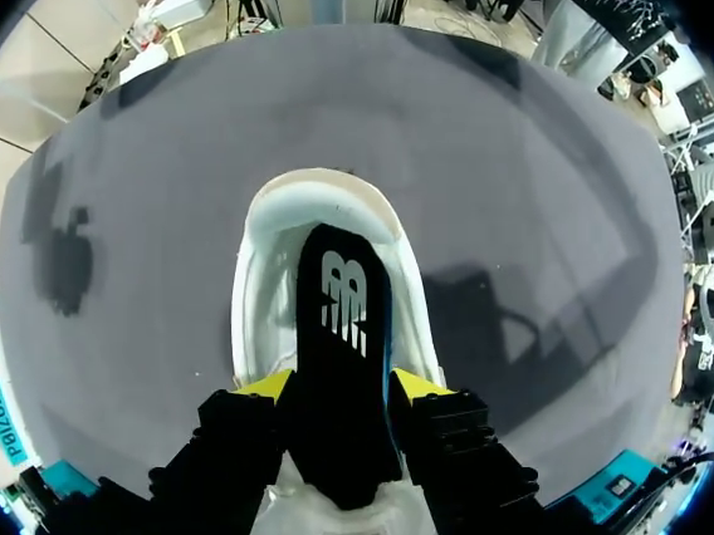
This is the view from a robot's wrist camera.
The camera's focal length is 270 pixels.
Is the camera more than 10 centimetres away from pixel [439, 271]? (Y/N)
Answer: Y
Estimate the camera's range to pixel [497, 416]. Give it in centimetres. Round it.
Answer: I'd estimate 19 centimetres.
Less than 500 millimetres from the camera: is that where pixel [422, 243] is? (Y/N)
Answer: Y
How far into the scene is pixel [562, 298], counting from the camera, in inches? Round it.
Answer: Roughly 8 inches from the viewpoint.
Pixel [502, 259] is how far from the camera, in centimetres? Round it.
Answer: Maybe 20 centimetres.
